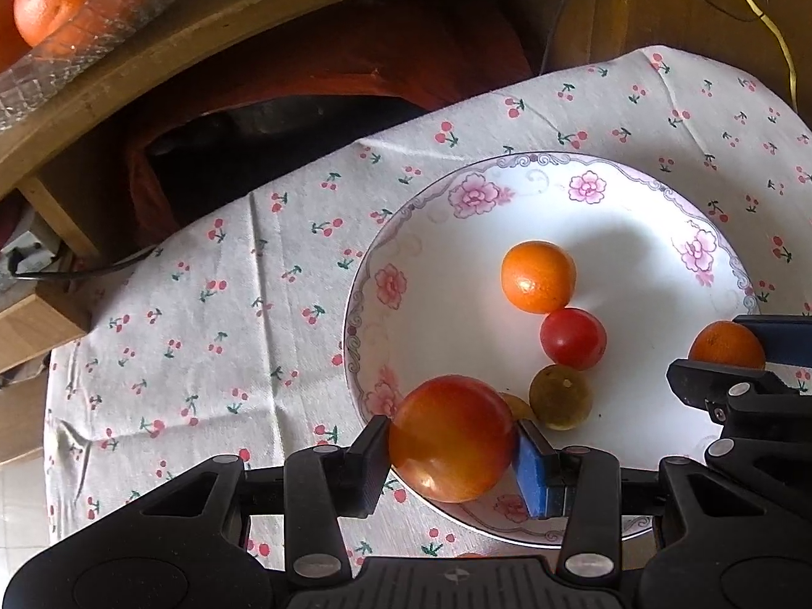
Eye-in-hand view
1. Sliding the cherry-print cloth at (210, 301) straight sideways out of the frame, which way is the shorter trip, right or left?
left
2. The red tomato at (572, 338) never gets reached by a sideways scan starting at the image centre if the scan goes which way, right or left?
left
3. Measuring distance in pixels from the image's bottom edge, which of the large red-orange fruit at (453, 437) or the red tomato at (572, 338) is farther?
the red tomato
